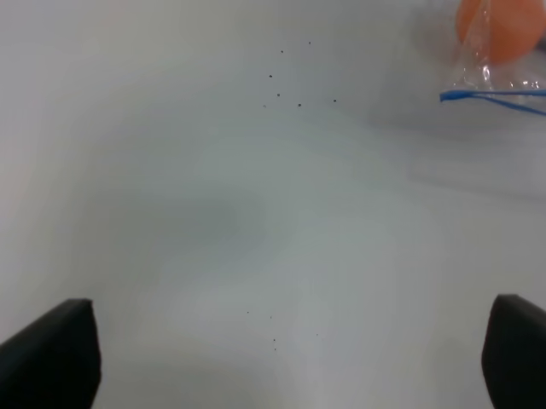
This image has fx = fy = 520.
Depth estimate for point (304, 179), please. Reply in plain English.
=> Maybe 0.428 m.
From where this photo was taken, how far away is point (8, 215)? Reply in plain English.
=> Estimated at 0.413 m.
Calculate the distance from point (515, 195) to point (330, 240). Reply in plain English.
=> My estimate is 0.155 m.
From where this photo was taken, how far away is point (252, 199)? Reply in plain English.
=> It's 0.418 m away.
